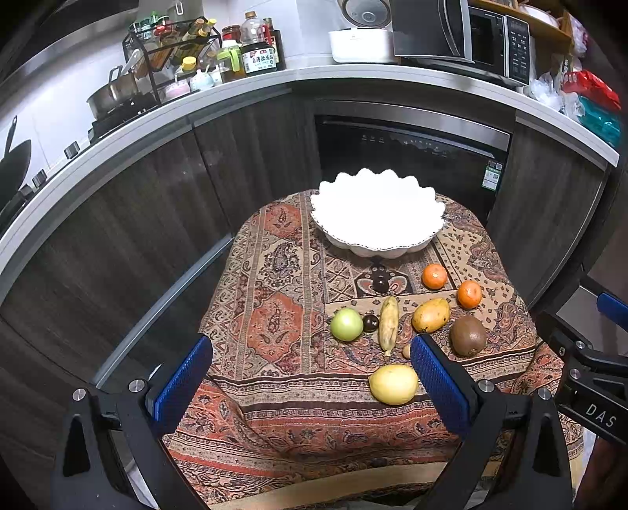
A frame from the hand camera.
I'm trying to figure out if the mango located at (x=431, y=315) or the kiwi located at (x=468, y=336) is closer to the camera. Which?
The kiwi is nearer the lens.
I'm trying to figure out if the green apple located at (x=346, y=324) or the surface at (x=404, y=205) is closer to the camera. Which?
The green apple located at (x=346, y=324) is nearer the lens.
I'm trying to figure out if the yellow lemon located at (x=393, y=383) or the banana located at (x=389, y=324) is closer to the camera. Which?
The yellow lemon is nearer the lens.
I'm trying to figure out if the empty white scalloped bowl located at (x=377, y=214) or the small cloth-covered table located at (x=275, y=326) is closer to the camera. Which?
The small cloth-covered table is nearer the lens.
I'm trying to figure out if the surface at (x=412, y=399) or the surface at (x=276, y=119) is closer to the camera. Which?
The surface at (x=412, y=399) is nearer the lens.
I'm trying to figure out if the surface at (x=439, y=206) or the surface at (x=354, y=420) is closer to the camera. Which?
The surface at (x=354, y=420) is nearer the lens.
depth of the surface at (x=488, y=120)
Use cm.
Its depth is about 39.0 centimetres.
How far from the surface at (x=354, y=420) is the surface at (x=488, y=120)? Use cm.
Around 68.9 centimetres.
